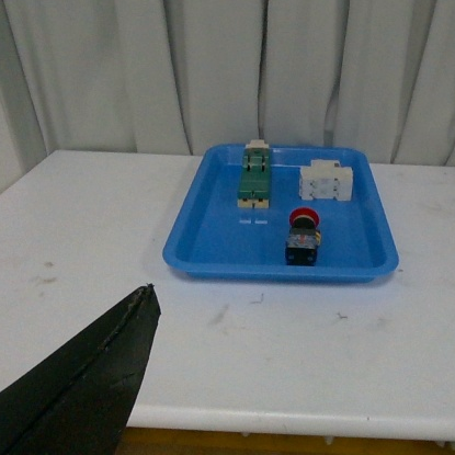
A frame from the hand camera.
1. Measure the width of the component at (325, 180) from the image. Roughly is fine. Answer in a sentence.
From the image, the width of the component at (325, 180) is estimated at 74 millimeters.
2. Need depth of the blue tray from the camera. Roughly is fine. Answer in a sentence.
From the viewpoint of this photo, the blue tray is 551 millimeters away.
